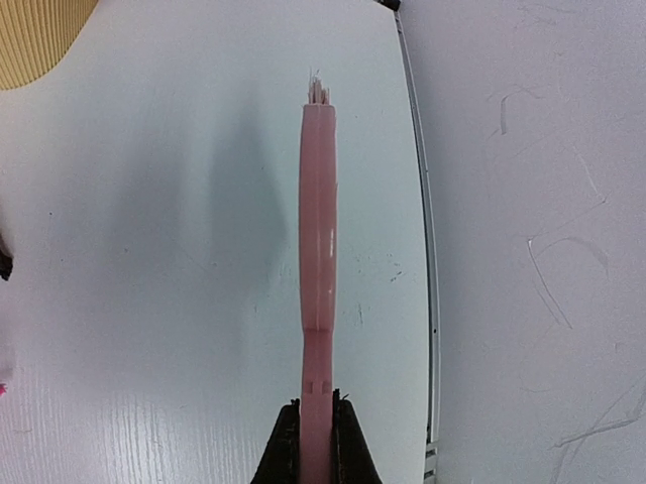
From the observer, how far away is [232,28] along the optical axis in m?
0.310

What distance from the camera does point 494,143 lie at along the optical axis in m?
0.337

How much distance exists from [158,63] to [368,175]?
237 mm

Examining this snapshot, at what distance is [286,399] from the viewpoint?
0.266m

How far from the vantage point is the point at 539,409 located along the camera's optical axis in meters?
0.260

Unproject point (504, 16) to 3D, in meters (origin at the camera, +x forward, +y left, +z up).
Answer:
(0.314, -0.226, 0.272)

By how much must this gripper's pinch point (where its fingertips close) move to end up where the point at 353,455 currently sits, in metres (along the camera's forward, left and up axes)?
(-0.028, -0.009, 0.006)

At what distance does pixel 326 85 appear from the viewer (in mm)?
353

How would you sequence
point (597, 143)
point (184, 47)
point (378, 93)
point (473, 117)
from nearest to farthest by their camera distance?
point (597, 143)
point (184, 47)
point (473, 117)
point (378, 93)

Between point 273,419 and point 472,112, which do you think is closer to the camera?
point 273,419

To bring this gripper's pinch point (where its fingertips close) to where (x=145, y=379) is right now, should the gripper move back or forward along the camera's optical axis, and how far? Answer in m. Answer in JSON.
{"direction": "forward", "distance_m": 0.124}

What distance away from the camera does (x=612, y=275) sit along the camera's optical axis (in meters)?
0.220

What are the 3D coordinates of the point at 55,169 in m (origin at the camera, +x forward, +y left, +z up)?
(0.210, 0.199, 0.056)

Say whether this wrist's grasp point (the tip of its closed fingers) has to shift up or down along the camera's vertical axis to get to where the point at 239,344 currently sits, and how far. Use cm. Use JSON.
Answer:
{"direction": "down", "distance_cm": 2.7}

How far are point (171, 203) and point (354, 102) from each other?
232 millimetres

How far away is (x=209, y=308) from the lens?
0.252 metres

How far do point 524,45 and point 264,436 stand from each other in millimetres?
468

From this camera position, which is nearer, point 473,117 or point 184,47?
point 184,47

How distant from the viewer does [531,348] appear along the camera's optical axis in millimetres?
281

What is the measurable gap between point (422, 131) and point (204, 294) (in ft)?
1.083

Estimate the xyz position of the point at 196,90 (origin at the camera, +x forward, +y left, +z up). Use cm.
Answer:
(27.9, 10.8, 13.7)

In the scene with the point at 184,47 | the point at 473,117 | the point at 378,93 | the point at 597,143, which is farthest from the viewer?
the point at 378,93

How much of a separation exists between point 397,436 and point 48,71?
0.477 meters

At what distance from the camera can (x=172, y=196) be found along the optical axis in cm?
25.4

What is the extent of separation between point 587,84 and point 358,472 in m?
0.365

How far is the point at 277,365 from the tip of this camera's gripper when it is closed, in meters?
0.184
